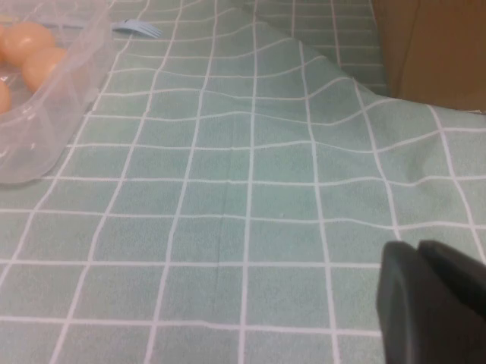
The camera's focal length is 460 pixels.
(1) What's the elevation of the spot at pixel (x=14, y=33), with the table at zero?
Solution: 4.1 cm
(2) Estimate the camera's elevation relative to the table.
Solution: 21.9 cm
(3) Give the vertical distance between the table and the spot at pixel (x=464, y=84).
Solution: 2.8 cm
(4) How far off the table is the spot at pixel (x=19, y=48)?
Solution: 3.2 cm
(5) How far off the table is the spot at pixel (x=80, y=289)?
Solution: 0.0 cm
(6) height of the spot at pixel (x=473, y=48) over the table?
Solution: 5.7 cm
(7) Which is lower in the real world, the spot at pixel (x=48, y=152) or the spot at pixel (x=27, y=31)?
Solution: the spot at pixel (x=48, y=152)
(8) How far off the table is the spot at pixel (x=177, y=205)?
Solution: 0.0 cm
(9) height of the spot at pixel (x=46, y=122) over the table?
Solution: 4.0 cm
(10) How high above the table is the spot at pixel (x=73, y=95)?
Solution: 3.1 cm
